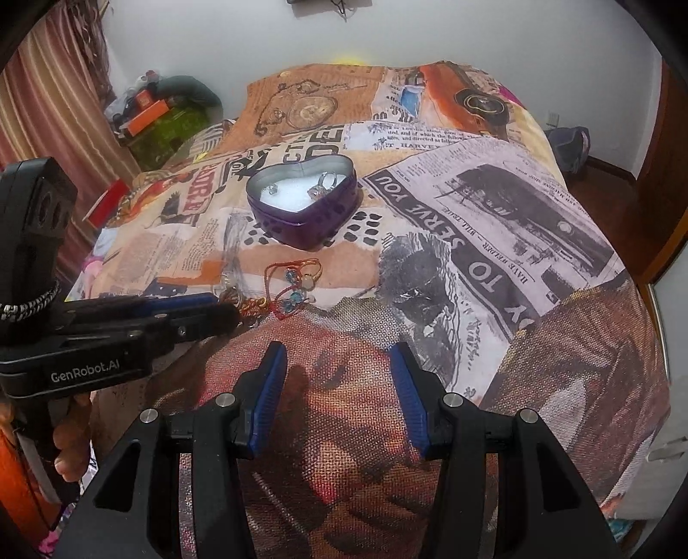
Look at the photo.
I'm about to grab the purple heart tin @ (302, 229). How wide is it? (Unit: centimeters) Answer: 9.0
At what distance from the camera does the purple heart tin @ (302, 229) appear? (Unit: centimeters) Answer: 19.0
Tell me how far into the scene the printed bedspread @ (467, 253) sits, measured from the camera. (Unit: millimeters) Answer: 166
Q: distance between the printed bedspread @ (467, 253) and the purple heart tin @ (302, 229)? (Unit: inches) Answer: 4.7
